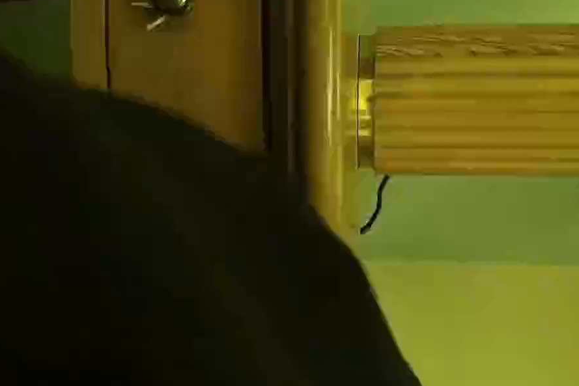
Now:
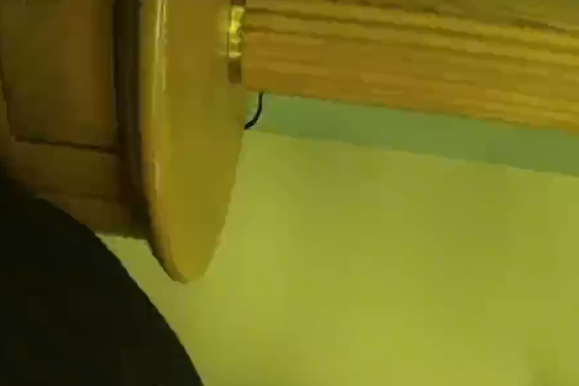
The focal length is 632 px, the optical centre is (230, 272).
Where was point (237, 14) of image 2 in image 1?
[365, 87]
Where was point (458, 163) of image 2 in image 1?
[567, 267]
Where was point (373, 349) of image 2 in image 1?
out of view
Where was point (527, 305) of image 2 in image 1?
out of view
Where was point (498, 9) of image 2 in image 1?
out of view
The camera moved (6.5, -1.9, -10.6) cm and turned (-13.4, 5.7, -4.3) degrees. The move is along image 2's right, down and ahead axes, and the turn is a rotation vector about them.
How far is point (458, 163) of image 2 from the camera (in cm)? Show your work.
Same point in image 1: (567, 267)
Lens distortion: too large to triangulate
Depth ≈ 143.3 cm
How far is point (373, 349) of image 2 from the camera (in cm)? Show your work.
Same point in image 1: out of view, so can't triangulate
Depth ≈ 130.3 cm
